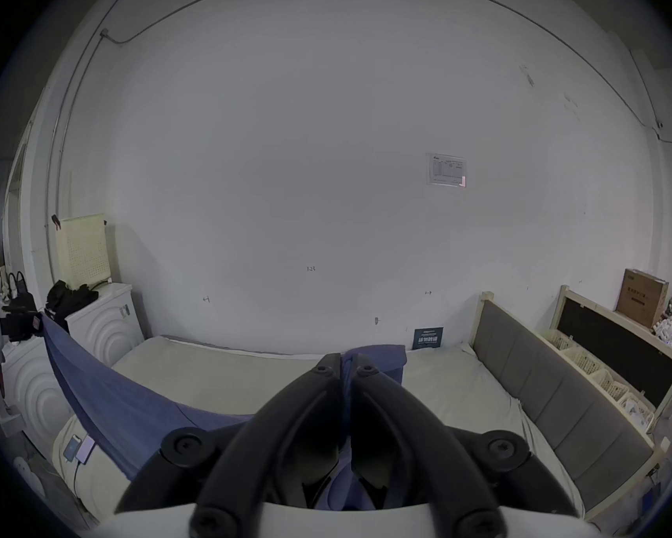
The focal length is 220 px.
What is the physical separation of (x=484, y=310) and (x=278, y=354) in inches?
45.02

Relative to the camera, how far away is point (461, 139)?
892 millimetres

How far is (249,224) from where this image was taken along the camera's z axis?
1062 millimetres

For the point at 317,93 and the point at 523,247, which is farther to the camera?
the point at 523,247

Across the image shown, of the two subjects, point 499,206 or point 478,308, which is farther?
point 478,308

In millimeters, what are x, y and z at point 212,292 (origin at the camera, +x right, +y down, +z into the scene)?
(-716, 141, 1170)

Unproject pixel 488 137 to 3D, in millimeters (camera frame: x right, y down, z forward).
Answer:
(813, -707, 870)

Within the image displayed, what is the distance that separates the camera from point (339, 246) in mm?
1067

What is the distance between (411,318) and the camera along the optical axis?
45.07 inches

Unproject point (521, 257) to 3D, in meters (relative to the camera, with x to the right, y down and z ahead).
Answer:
(1.102, -0.061, 1.020)

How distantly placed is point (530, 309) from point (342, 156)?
1.509 metres

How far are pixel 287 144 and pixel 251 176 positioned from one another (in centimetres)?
23.9

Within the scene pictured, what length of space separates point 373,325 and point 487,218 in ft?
2.789

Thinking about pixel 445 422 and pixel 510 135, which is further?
pixel 510 135

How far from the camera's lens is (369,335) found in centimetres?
118.0

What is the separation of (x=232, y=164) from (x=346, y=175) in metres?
0.592

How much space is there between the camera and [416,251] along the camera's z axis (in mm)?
1053

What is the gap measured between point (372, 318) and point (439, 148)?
3.108ft

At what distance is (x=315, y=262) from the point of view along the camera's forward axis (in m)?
1.093

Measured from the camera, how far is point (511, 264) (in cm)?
103.5

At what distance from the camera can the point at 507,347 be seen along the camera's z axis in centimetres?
76.2
